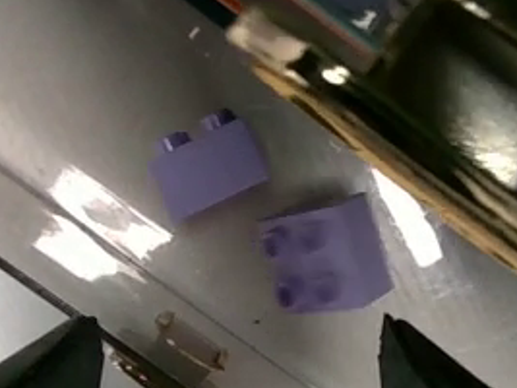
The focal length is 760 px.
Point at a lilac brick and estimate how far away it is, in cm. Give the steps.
Position in the image: (324, 253)
Edges: (312, 210), (339, 310)
Apparent span = √((339 - 312)² + (310 - 210)²) = 104 px
Real span ≈ 3.4 cm
Distance = focal length · real span / apparent span = 760 · 3.4 / 104 = 24.8 cm
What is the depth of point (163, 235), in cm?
26.2
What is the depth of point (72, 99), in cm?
25.6
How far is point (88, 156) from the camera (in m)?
0.259
